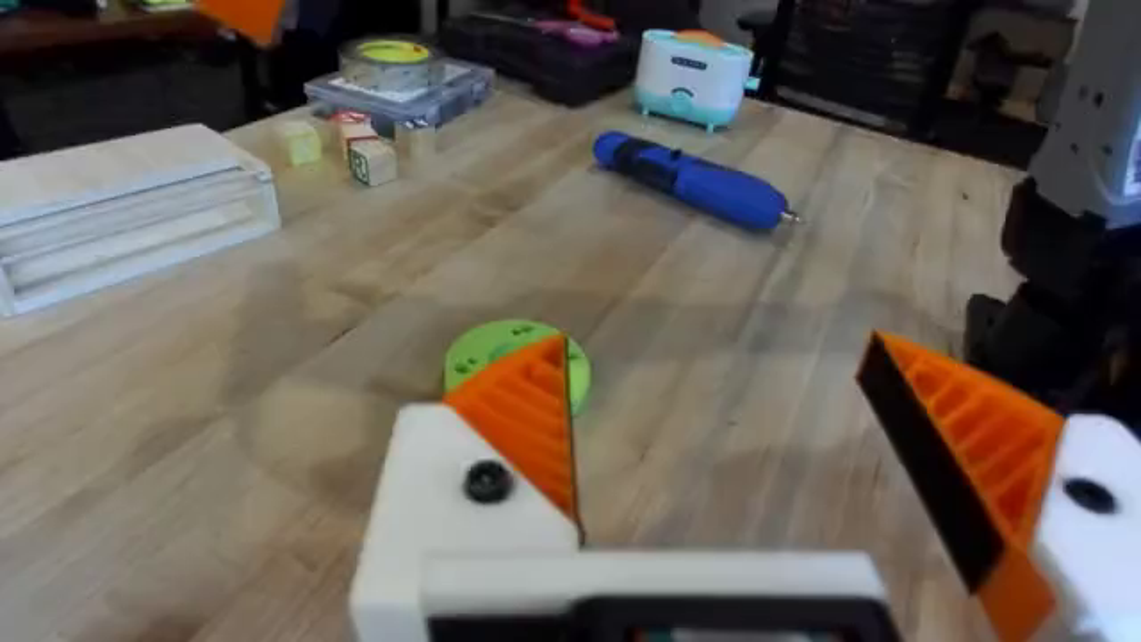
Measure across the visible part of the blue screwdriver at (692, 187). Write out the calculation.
Physical span ≈ 4.6 cm
Edge pixels: (685, 206), (704, 160)
Span in the image = √((704 − 685)² + (206 − 160)²) = 50 px
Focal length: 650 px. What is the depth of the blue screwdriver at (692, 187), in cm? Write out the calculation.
Distance = focal length × physical span / span in the image = 650 × 4.6 / 50 = 59.8 cm
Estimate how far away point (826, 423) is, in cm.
41.3
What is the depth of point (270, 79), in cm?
260.2
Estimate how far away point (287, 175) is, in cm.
59.2
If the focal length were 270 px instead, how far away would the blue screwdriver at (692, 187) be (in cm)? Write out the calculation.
Distance = focal length × physical span / span in the image = 270 × 4.6 / 50 = 24.8 cm
